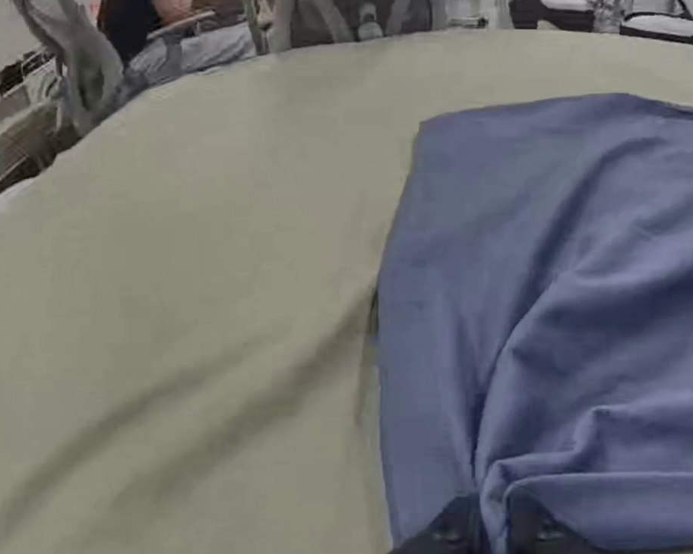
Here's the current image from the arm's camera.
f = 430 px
<question>Report the depth value at the spot at pixel (112, 341). [centimeters]</question>
<answer>Around 25.8 cm</answer>
<question>is the camera less than 8 cm away from the spot at pixel (359, 421)
Write 1 for yes and 0 for no.</question>
<answer>0</answer>
<question>Of the spot at pixel (188, 102) and the spot at pixel (321, 31), which sits deeper in the scene?</question>
<answer>The spot at pixel (321, 31)</answer>
